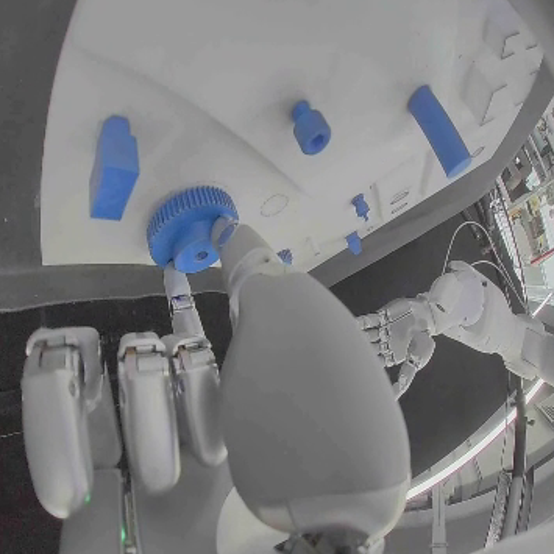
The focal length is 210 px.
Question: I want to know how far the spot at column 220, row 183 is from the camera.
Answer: 11.6 cm or so.

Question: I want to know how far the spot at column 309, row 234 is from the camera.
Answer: 25.3 cm or so.

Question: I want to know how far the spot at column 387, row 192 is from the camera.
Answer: 21.2 cm or so.

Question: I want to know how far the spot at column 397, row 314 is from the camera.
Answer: 32.2 cm or so.

